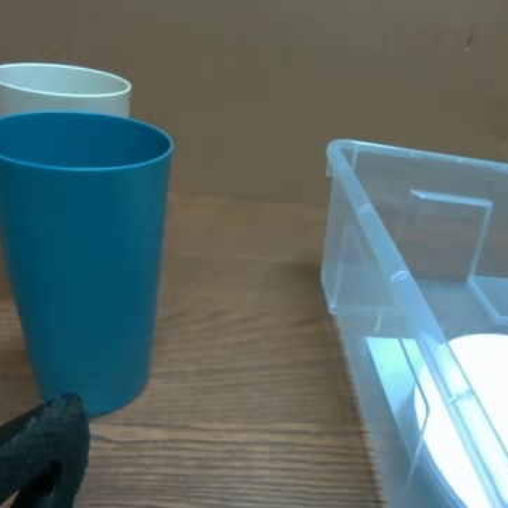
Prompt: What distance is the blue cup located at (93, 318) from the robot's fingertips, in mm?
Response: 188 millimetres

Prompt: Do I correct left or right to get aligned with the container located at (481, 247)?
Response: right

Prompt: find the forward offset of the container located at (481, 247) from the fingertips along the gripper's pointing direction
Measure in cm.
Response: 38.0 centimetres

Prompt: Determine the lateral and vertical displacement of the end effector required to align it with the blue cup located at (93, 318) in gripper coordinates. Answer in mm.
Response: left by 118 millimetres / down by 64 millimetres

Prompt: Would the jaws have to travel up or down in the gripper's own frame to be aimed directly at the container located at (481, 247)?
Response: down

